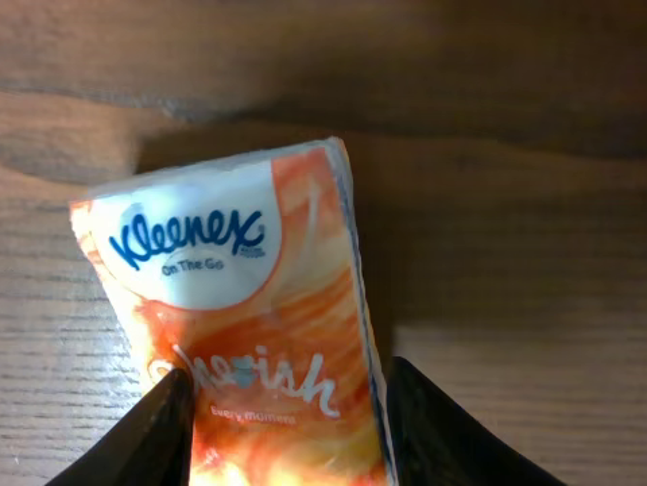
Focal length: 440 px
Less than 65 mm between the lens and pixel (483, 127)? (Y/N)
N
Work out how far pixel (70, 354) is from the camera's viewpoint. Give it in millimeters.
Somewhere near 112 mm.
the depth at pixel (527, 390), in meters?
Around 0.121 m.
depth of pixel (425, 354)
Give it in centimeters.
About 11.7 cm.
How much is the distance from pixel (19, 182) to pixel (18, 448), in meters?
About 0.078 m.
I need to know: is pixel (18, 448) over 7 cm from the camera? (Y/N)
Y
